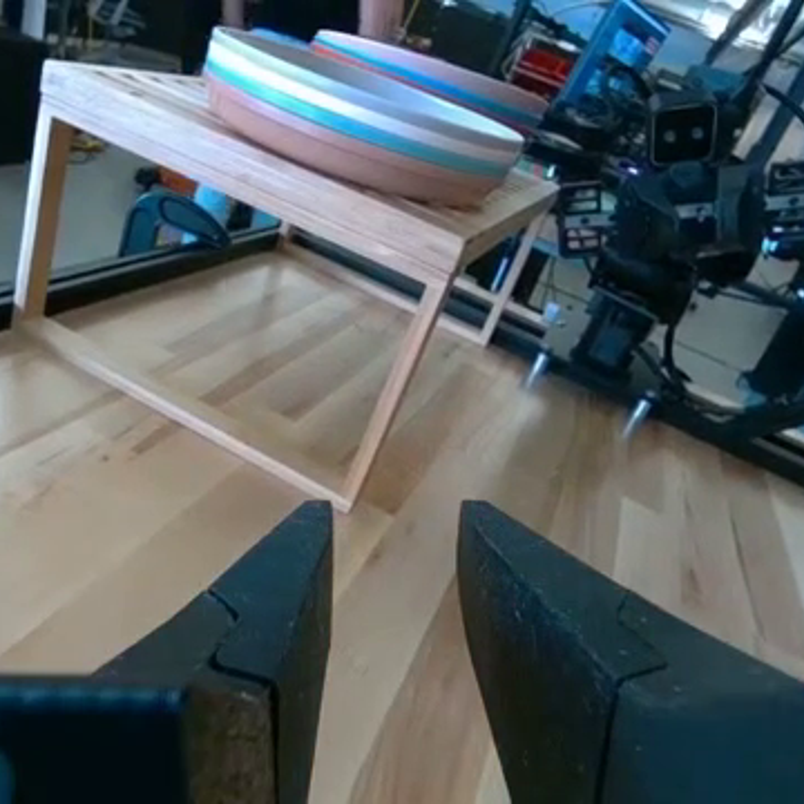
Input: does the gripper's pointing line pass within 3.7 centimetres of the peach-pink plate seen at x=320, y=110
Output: no
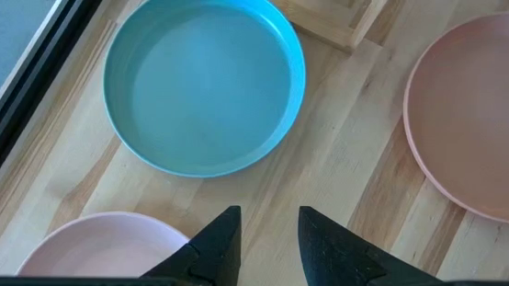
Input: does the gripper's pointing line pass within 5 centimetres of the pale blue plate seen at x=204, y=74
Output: no
